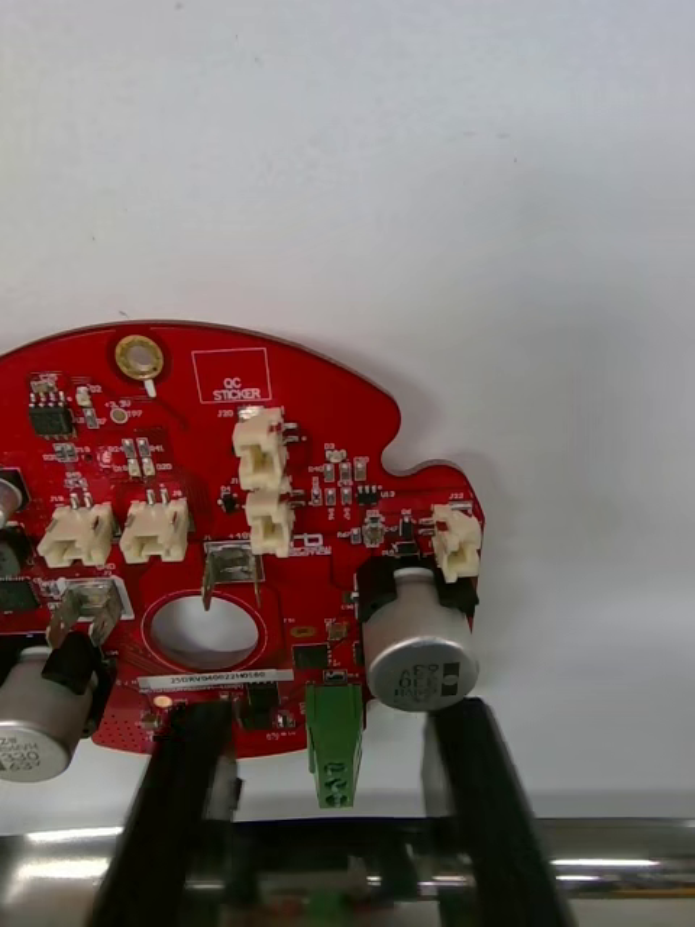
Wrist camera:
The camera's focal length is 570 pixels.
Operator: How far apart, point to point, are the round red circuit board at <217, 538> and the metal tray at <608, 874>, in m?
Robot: Just about 0.118 metres.
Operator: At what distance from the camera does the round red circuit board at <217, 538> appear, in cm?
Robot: It's about 8.6 centimetres away.
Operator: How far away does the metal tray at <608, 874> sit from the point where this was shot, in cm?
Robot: Approximately 12.4 centimetres.
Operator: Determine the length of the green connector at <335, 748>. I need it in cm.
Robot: Best guess, 2.1 centimetres.
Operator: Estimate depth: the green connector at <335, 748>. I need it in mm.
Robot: The camera is 97 millimetres from the green connector at <335, 748>.
